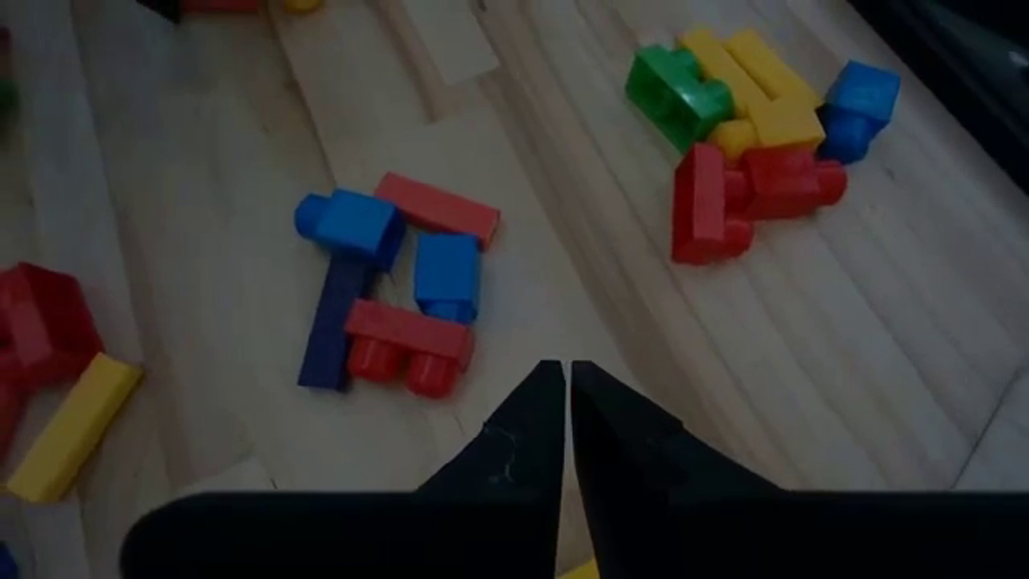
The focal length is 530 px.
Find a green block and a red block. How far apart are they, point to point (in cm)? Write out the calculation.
Green block: pixel (684, 103), depth ≈ 31.6 cm
Red block: pixel (441, 211), depth ≈ 31.2 cm
Offset across the image ≈ 16.1 cm
Depth offset = 31.6 - 31.2 = 0.4 cm
Straight-line distance = √(offset across the image² + depth offset²) = √(16.1² + 0.4²) = 16.1 cm
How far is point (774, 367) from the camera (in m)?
0.292
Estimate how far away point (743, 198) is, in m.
0.304
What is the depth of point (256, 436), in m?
0.285
